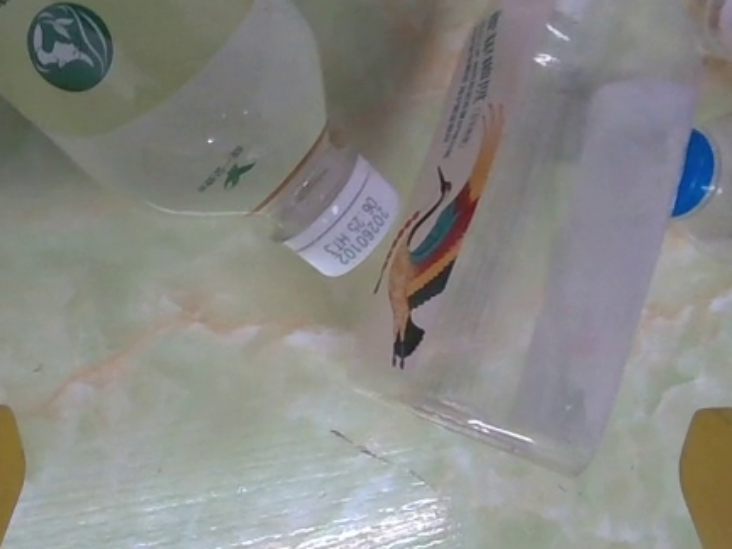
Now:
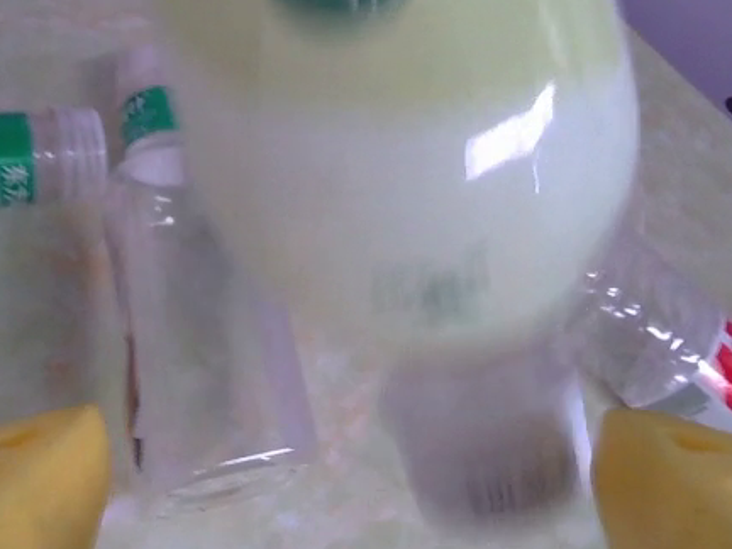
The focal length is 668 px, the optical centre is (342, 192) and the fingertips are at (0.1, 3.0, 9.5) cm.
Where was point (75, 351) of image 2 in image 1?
[365, 140]
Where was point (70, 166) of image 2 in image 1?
out of view
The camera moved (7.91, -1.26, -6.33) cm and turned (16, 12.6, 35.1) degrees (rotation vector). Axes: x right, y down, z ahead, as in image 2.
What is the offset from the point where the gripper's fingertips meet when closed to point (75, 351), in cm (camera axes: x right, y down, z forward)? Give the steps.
Match in image 1: (365, 140)
Lens distortion: small
Without the rotation = (365, 140) rotated by (-16, -12.6, -35.1) degrees = (246, 360)
Shift in x = 246 - 75 = 171 px
Pixels from centre = 246 - 342 = -96 px
Depth = (focal length · move right - pixels from centre · move ahead) / shift = (668 · 7.91 - (-96) · (-6.33)) / 171 = (5283.88 - 607.68) / 171 = 4676.2 / 171 = 27.3 cm
Right of the camera = (x - centre x) · depth / focal length = (75 - 342) · 27.3 / 668 = -10.9 cm
Down from the camera = (y - centre y) · depth / focal length = (351 - 192) · 27.3 / 668 = 6.5 cm
Offset = (right, down, depth) - fingertips = (-10.9, 6.5, 27.3) - (0.1, 3.0, 9.5) = (-11.0, 3.5, 17.8) cm
Between the fingers? no
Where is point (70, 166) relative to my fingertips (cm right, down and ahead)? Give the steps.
Match in image 1: out of view, so can't triangulate
Depth by eye ≈ 27.0 cm
Right of the camera = (x - centre x) · depth / focal length = (70 - 342) · 27.0 / 668 = -11.0 cm
Down from the camera = (y - centre y) · depth / focal length = (166 - 192) · 27.0 / 668 = -1.1 cm
Offset = (right, down, depth) - fingertips = (-11.0, -1.1, 27.0) - (0.1, 3.0, 9.5) = (-11.1, -4.1, 17.5) cm
Between the fingers? no
